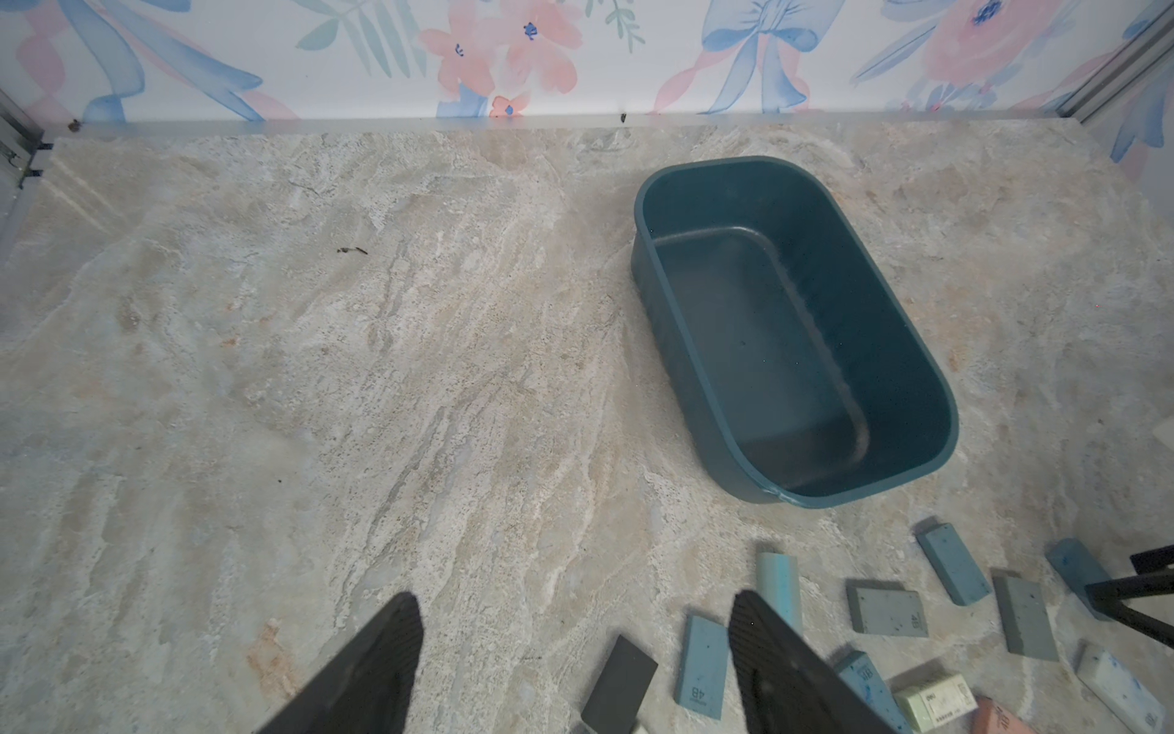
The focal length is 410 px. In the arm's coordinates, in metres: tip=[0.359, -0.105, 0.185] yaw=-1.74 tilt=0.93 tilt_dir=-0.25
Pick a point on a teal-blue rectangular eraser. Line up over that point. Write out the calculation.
Teal-blue rectangular eraser: at (707, 640)
Spot straight below the gripper: (547, 595)
Offset right in the image ≈ 0.094 m
Offset up in the image ≈ -0.022 m
Image right, in the arm's axes = (cos(yaw), sin(yaw)) = (cos(-1.74), sin(-1.74)) = (-0.168, -0.986)
Image up, in the arm's axes = (-sin(yaw), cos(yaw)) = (0.986, -0.168)
Move = offset right × image right + offset up × image up = 0.094 × (-0.168, -0.986) + (-0.022) × (0.986, -0.168) = (-0.037, -0.089) m
Target = tip + move = (0.359, -0.105) + (-0.037, -0.089) = (0.322, -0.194) m
Distance to move = √((-0.037)² + (-0.089)²) = 0.096 m
Lined up already (within 0.02 m)? 0.096 ≥ 0.02, so no
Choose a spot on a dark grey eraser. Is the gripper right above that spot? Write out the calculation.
Dark grey eraser: at (1017, 592)
Spot straight below the gripper: (547, 595)
Offset right in the image ≈ 0.316 m
Offset up in the image ≈ 0.000 m
Image right, in the arm's axes = (cos(yaw), sin(yaw)) = (cos(-1.74), sin(-1.74)) = (-0.168, -0.986)
Image up, in the arm's axes = (-sin(yaw), cos(yaw)) = (0.986, -0.168)
Move = offset right × image right + offset up × image up = 0.316 × (-0.168, -0.986) + 0.000 × (0.986, -0.168) = (-0.053, -0.312) m
Target = tip + move = (0.359, -0.105) + (-0.053, -0.312) = (0.306, -0.417) m
Distance to move = √((-0.053)² + (-0.312)²) = 0.316 m
Lined up (within 0.02 m)? 0.316 ≥ 0.02, so no
